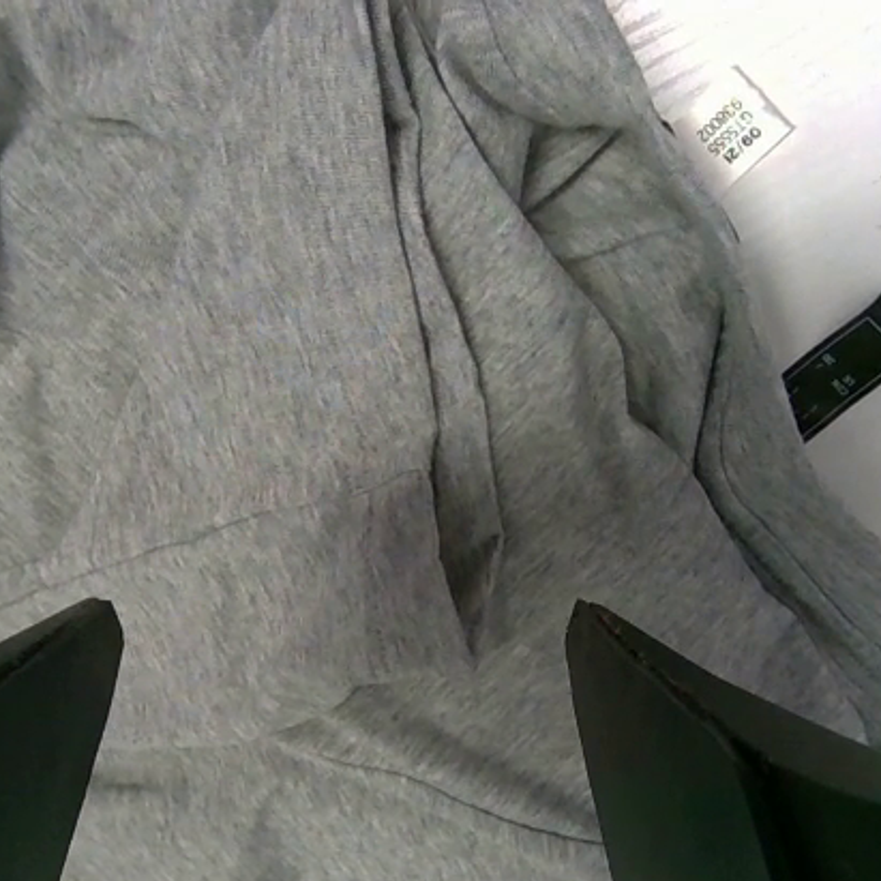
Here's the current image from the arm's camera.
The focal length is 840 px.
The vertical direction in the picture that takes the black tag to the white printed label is up.
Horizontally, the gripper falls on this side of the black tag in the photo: left
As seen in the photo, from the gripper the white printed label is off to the right.
